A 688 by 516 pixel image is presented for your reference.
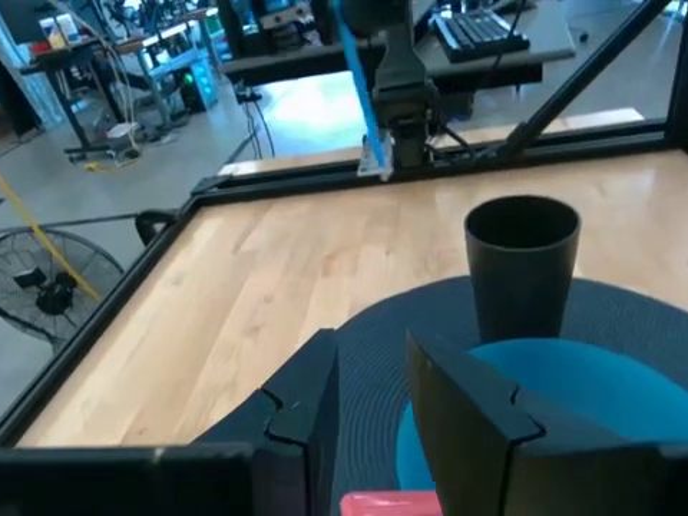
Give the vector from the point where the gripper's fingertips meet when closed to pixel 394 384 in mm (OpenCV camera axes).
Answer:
(37, 86, 282)

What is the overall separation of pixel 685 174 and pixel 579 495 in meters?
0.68

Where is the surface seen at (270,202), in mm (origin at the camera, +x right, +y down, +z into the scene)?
(-120, -89, 750)

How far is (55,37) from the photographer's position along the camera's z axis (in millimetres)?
3782

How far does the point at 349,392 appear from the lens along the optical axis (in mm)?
393

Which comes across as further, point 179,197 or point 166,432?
point 179,197

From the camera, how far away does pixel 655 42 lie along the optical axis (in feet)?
11.72

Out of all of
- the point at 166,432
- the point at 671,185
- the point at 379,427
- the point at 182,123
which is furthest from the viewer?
the point at 182,123

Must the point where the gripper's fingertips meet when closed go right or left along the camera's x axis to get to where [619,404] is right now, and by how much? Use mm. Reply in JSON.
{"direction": "right", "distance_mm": 165}

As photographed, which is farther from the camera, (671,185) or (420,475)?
(671,185)

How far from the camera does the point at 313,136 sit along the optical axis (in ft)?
10.12

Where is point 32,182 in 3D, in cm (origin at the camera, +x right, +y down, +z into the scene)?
(-286.2, -69.1, 412.0)

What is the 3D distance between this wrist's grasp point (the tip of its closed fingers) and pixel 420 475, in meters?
0.20

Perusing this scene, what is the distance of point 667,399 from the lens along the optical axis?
0.27 m

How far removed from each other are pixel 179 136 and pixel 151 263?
13.596 feet

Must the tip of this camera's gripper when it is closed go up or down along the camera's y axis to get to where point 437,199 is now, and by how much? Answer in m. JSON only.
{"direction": "up", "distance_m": 0.101}

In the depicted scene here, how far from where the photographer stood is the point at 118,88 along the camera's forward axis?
459.7 cm

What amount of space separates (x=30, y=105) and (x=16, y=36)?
2.10 m

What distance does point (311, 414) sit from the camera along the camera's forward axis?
6.6 centimetres

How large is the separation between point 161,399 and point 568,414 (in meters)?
0.44

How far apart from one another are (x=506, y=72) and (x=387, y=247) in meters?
0.57

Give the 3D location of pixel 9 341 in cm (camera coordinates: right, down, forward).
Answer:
(-160.5, 40.2, 213.7)

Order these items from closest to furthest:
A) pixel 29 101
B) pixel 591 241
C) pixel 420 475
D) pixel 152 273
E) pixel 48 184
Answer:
pixel 420 475 < pixel 591 241 < pixel 152 273 < pixel 48 184 < pixel 29 101

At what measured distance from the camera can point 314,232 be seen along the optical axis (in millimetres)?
642

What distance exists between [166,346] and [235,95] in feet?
3.00

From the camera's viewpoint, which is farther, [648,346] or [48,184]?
[48,184]

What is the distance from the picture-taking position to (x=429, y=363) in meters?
0.09
